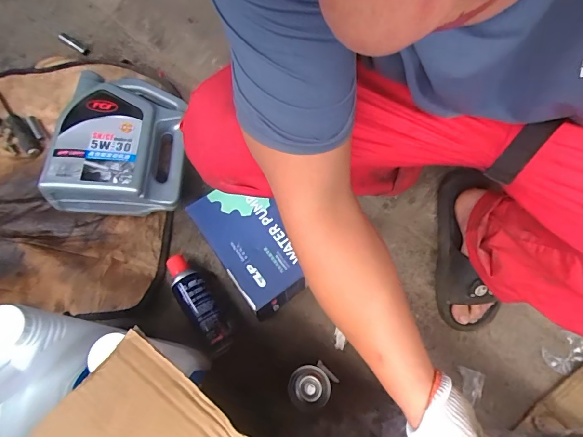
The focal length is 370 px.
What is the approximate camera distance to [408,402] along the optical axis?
0.360 meters

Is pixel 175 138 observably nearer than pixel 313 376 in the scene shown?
No

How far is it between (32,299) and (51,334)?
30.7cm

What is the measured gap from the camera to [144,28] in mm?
901

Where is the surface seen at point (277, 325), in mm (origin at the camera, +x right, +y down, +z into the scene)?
(-26, 197, 680)

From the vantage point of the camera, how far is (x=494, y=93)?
1.001 ft

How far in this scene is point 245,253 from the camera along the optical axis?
1.962ft

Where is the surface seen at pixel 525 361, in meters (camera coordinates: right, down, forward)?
(0.410, 0.250, 0.652)

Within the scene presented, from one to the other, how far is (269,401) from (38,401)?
0.343 m

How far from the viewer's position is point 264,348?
0.667m

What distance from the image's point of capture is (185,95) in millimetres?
823

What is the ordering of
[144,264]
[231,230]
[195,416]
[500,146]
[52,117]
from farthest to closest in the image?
1. [52,117]
2. [144,264]
3. [231,230]
4. [500,146]
5. [195,416]

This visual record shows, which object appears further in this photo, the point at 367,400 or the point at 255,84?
the point at 367,400

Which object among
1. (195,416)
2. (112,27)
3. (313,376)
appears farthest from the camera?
(112,27)

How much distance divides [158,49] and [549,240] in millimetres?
871

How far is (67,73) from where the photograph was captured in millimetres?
825

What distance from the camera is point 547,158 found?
380mm

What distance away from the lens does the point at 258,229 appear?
2.008 feet

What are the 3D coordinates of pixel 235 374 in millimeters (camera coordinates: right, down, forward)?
(-98, 272, 642)

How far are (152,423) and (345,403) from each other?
0.376 meters

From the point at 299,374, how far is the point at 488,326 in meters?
0.379

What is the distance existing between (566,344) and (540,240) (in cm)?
27.4

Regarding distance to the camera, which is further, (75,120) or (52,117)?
(52,117)
